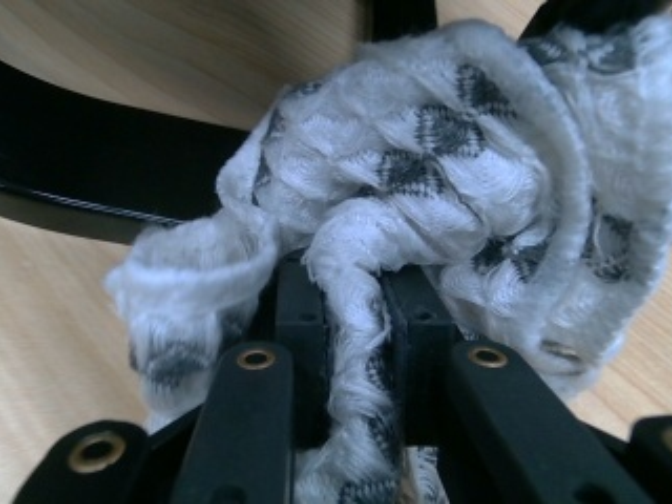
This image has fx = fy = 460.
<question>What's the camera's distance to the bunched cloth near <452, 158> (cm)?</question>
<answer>8.2 cm.</answer>
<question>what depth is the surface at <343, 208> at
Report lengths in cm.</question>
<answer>8.7 cm.</answer>
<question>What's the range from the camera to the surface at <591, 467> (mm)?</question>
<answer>51 mm.</answer>
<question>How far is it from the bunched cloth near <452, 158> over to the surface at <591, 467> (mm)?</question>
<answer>51 mm.</answer>
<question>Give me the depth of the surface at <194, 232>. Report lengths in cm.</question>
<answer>8.5 cm.</answer>
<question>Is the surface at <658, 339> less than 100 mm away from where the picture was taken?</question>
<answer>No.</answer>
